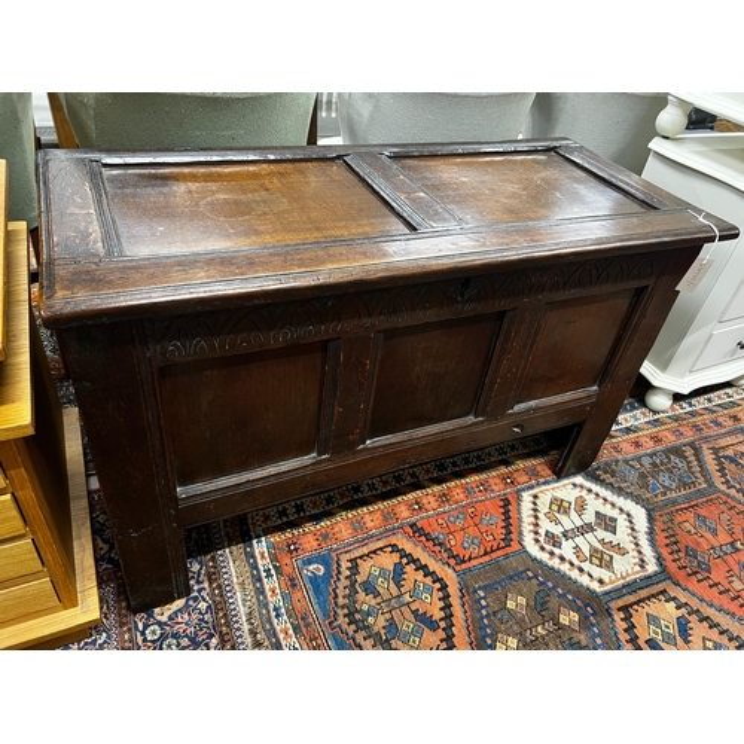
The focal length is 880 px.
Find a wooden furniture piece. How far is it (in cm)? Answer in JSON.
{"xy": [342, 319], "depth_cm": 139.0}
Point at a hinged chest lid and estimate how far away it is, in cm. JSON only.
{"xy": [331, 217], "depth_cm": 146.2}
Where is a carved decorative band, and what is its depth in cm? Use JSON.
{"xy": [386, 308], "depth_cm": 141.4}
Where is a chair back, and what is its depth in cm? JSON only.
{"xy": [188, 119], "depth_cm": 175.9}
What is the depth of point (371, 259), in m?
1.351
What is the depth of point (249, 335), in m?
1.335
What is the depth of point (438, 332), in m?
1.525
